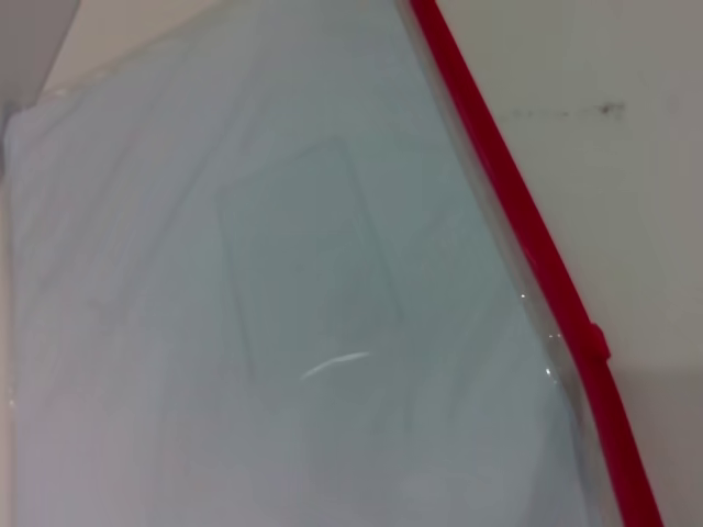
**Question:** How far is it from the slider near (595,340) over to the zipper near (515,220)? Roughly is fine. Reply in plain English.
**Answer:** roughly 2in

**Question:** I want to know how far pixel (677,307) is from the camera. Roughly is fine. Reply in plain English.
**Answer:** Close to 8in.

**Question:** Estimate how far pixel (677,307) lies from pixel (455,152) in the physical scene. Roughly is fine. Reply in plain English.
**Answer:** Close to 4in.

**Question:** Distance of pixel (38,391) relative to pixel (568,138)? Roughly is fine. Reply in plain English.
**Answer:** The distance is about 9in.

